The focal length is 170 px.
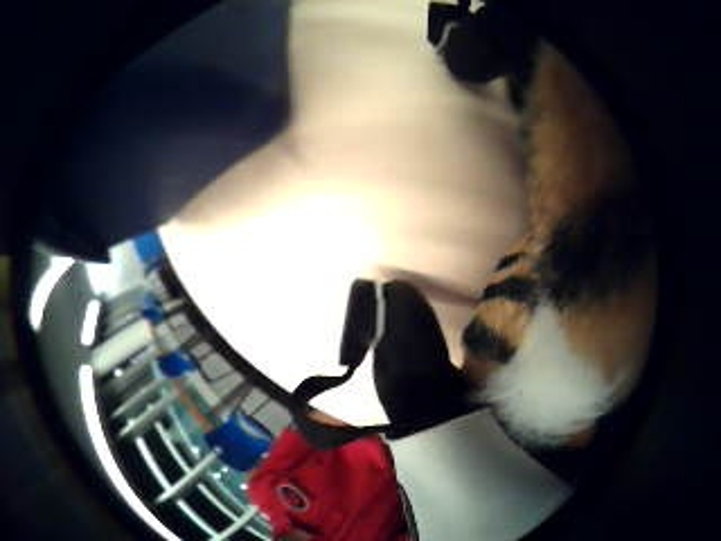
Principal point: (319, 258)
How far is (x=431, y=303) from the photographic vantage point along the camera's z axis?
0.062 meters
